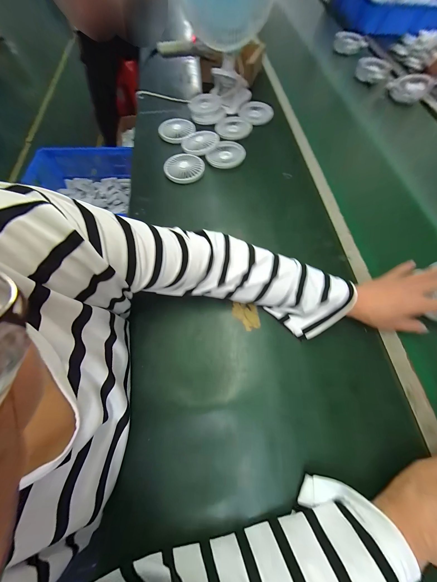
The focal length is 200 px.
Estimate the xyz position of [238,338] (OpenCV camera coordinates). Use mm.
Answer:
(32, 74, 311)

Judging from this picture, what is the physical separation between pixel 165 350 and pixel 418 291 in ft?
1.225

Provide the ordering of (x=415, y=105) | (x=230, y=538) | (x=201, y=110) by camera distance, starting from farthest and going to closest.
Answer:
1. (x=415, y=105)
2. (x=201, y=110)
3. (x=230, y=538)

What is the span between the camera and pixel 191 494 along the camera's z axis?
9.31 inches

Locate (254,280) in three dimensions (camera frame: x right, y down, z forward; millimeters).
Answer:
(51, -15, 286)

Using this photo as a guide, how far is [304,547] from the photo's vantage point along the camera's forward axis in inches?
7.82

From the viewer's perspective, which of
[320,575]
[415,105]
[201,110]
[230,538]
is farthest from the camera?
[415,105]

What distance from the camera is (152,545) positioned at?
214 millimetres

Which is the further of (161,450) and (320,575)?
(161,450)

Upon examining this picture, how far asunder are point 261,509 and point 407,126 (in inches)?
46.71

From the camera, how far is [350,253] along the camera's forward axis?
1.243 ft

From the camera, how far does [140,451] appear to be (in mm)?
250

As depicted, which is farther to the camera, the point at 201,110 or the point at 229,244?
the point at 201,110

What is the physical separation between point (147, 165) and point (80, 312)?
1.914 ft

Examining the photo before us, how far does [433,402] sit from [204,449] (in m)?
0.317

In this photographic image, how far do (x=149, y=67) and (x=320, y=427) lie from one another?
3.242 feet

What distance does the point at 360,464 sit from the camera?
24.5cm

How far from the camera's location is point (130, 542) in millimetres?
212

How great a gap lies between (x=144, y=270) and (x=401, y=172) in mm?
1258

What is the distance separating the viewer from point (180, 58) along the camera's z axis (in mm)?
561

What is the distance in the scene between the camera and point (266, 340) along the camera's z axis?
31.4cm

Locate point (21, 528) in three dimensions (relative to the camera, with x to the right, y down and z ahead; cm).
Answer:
(-14.3, 17.3, 14.6)
